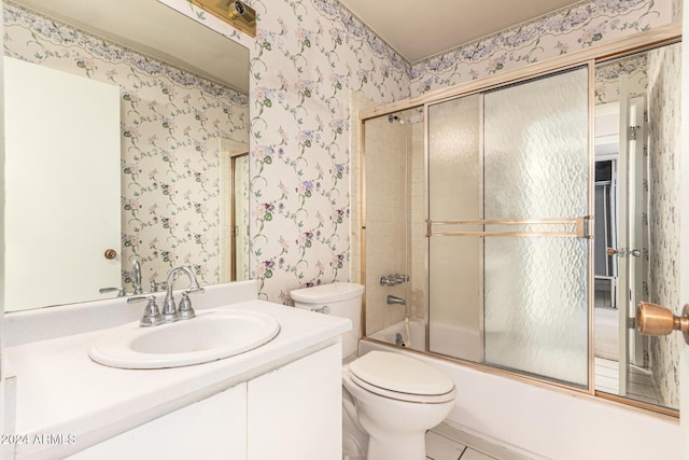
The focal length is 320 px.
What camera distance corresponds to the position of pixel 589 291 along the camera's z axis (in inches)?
54.4

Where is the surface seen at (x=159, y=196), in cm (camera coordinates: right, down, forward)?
(-64, -12, 111)

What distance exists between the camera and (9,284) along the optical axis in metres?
0.82

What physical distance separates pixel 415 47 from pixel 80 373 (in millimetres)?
2584

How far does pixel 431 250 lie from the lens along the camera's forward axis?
194 cm

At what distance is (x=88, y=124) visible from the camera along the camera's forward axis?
958 millimetres

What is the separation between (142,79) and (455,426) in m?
2.03

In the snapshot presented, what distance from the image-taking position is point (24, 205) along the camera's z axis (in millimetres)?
853

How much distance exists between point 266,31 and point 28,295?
134 centimetres

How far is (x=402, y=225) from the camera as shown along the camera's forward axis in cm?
244

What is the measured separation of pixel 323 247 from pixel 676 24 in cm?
168

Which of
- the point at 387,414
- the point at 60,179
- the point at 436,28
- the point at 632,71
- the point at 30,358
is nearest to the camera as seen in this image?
the point at 30,358

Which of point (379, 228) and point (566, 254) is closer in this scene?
point (566, 254)

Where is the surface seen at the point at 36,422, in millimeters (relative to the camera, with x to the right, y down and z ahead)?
(-457, 286, 475)

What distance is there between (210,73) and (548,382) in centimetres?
194

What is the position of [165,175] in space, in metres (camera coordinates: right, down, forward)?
(-0.63, -0.19, 1.12)

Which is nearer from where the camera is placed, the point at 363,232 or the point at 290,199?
the point at 290,199

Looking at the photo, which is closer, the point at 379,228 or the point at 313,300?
the point at 313,300

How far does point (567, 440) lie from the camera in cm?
135

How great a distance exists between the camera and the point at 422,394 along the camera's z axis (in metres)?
1.18

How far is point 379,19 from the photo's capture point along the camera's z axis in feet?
6.70

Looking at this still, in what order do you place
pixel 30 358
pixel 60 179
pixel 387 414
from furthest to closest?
pixel 387 414 > pixel 60 179 > pixel 30 358

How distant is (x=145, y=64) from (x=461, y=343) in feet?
6.30
